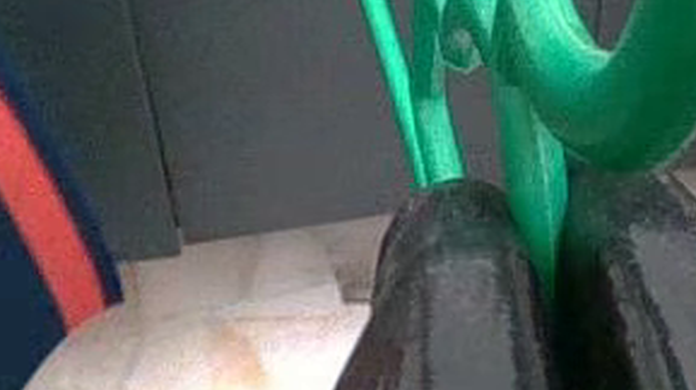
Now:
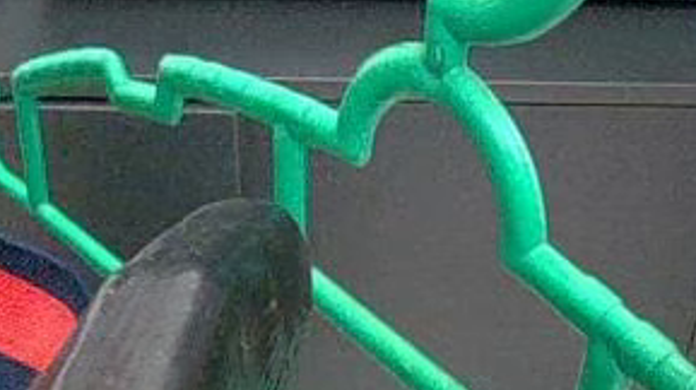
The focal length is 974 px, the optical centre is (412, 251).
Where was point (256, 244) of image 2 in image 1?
on the gripper
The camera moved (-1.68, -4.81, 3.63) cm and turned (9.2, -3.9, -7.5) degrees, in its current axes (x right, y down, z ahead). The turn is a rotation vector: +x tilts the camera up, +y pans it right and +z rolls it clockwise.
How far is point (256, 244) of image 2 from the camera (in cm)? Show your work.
Match in image 1: it moves with the camera, so can't triangulate
Depth by eye ≈ 8.4 cm
